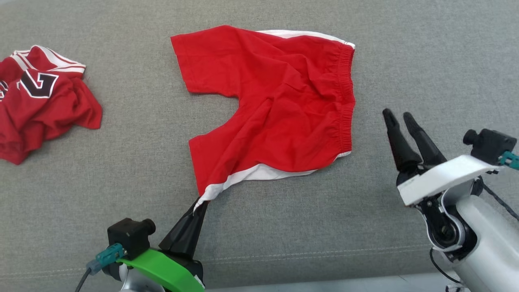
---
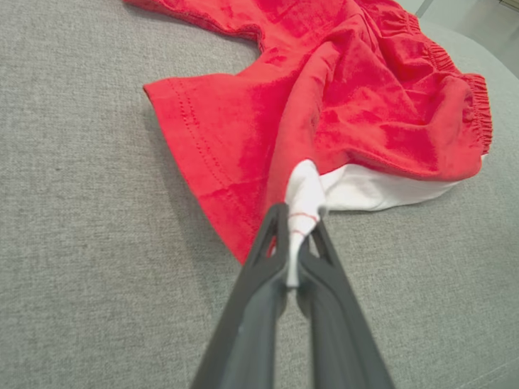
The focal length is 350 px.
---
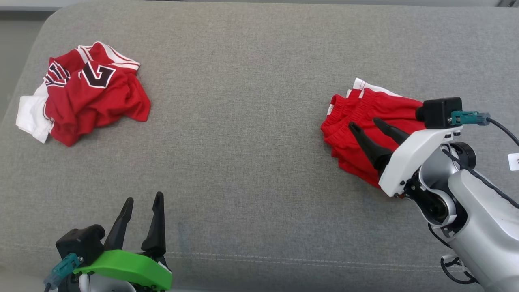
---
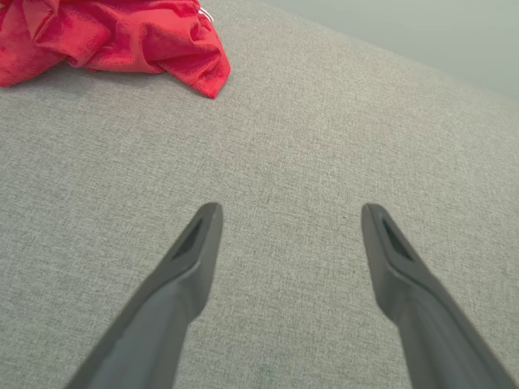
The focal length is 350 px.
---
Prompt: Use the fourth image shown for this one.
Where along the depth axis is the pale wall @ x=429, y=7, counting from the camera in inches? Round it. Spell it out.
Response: Twenty-five inches

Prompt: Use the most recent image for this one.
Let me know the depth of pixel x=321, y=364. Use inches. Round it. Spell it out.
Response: Seven inches

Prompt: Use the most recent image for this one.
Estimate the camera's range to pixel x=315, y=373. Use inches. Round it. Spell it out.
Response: Seven inches

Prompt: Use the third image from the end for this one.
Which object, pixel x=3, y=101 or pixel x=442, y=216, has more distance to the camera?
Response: Pixel x=442, y=216

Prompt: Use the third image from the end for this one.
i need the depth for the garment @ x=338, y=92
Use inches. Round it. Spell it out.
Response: Nine inches

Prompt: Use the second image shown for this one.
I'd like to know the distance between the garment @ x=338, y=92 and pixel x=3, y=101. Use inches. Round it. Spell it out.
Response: Seven inches

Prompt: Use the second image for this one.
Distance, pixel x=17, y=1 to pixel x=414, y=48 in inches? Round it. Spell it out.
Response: Eleven inches

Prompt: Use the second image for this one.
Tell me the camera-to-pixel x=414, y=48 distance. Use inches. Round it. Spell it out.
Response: Eleven inches

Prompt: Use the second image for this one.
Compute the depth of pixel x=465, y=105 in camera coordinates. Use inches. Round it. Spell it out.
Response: Nine inches

